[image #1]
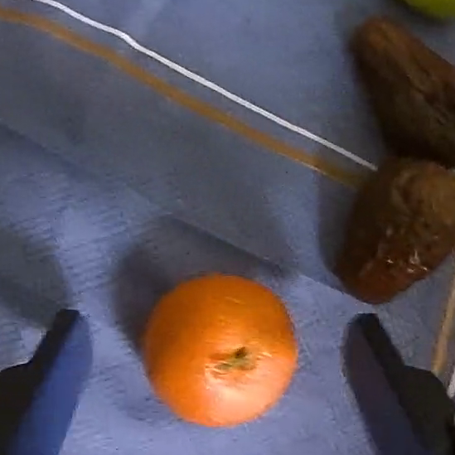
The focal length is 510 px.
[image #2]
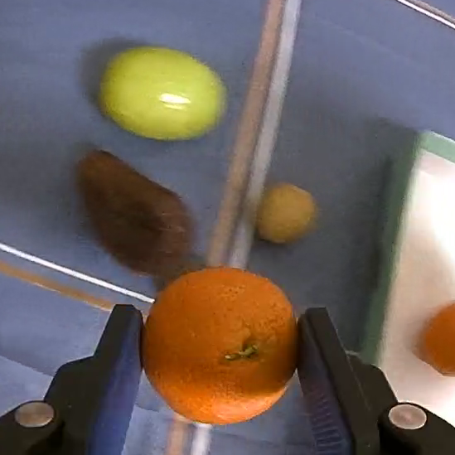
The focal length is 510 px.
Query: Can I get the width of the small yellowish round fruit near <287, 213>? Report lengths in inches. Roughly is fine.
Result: 1
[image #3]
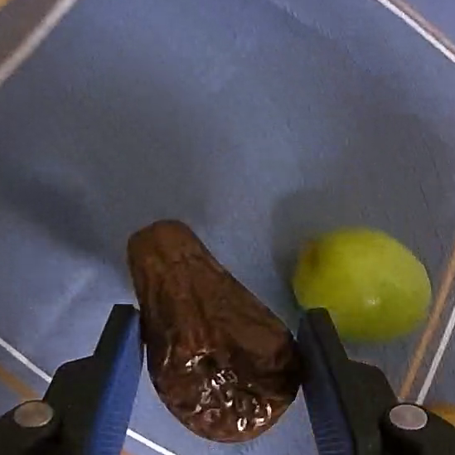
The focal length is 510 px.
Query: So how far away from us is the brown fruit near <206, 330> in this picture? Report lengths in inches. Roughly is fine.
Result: 4
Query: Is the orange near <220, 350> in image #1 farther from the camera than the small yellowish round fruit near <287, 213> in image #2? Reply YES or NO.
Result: NO
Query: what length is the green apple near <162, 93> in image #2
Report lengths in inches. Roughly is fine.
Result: 2
